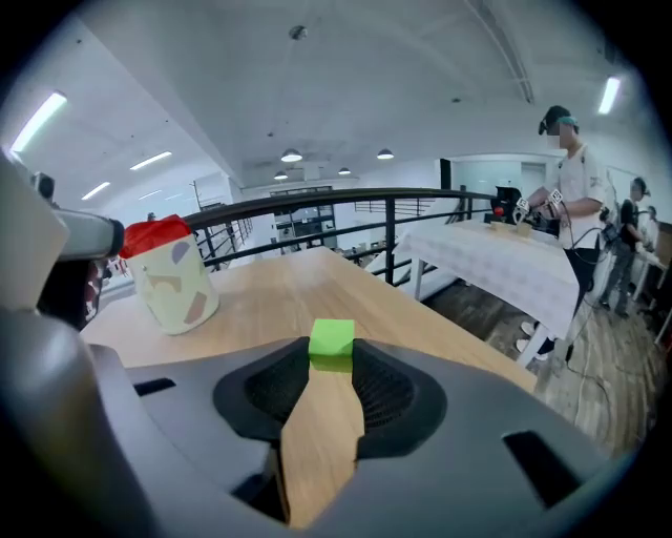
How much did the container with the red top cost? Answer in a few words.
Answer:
Can't tell from the photo.
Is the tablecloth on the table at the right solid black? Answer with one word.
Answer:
No
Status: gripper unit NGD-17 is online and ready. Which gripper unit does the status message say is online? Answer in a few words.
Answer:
Unit NGD-17
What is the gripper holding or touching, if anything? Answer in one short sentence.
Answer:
The gripper is holding a green block between its fingers.
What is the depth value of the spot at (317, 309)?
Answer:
331 mm
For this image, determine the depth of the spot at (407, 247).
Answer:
879 mm
